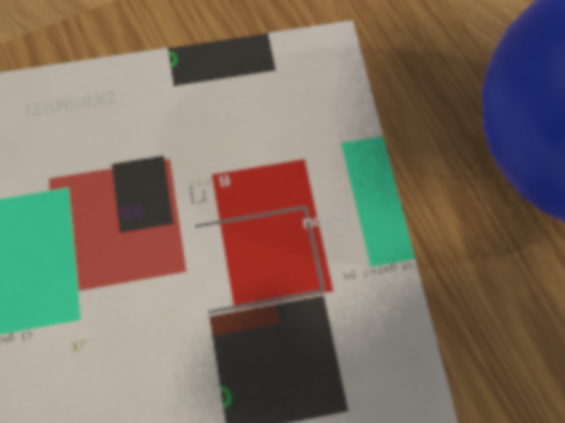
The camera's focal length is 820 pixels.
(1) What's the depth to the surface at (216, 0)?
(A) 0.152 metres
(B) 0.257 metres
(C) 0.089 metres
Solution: B
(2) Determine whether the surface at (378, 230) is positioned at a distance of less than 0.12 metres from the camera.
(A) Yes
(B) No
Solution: B
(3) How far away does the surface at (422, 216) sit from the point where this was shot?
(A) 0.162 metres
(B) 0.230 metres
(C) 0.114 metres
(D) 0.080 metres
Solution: B
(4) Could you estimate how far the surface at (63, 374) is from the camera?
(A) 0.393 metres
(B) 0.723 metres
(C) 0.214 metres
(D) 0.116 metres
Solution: C
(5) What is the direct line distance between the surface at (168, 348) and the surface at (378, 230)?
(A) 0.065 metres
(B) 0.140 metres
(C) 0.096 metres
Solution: A
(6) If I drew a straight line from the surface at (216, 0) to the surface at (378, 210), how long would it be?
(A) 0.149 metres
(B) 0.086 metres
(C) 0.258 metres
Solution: B
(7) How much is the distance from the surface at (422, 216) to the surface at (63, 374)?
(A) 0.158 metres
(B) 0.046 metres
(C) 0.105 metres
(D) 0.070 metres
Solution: C
